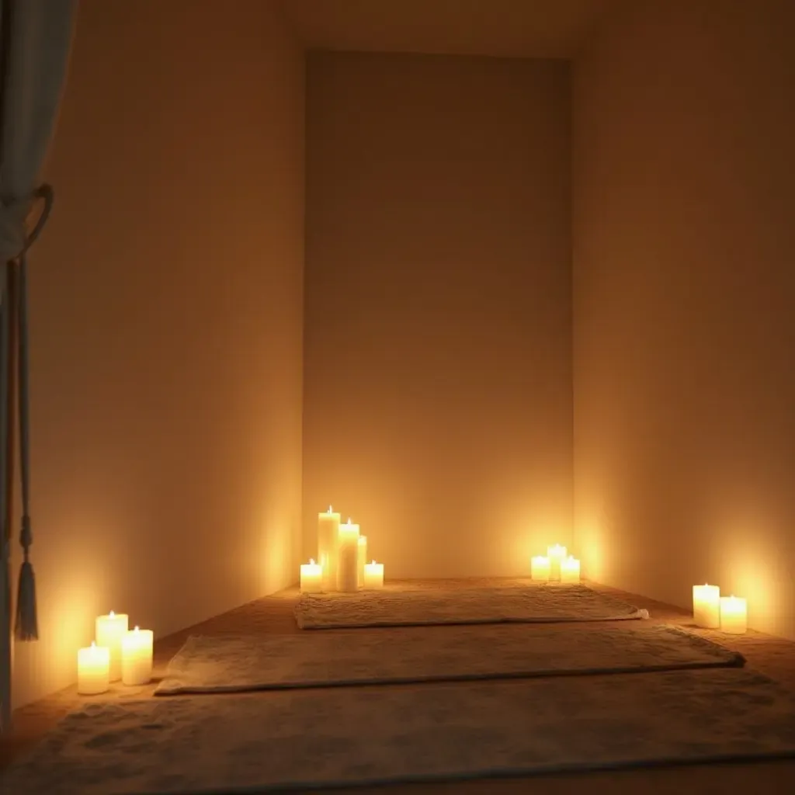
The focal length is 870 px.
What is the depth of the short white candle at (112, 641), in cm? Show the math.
Edges: (111, 611), (111, 682)
True size: about 18.9 cm
Size in the image = 682 - 611 = 71 px
Depth = focal length * true size / size in the image = 870 * 18.9 / 71 = 231.6 cm
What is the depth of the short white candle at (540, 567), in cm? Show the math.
Edges: (540, 555), (540, 582)
True size: about 11.9 cm
Size in the image = 582 - 555 = 27 px
Depth = focal length * true size / size in the image = 870 * 11.9 / 27 = 383.4 cm
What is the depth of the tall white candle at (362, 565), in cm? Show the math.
Edges: (363, 535), (361, 588)
True size: about 22.1 cm
Size in the image = sqrt((363 - 361)^2 + (588 - 535)^2) = 53 px
Depth = focal length * true size / size in the image = 870 * 22.1 / 53 = 362.8 cm
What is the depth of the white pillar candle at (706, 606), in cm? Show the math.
Edges: (706, 584), (706, 628)
True size: about 14.8 cm
Size in the image = 628 - 584 = 44 px
Depth = focal length * true size / size in the image = 870 * 14.8 / 44 = 292.6 cm
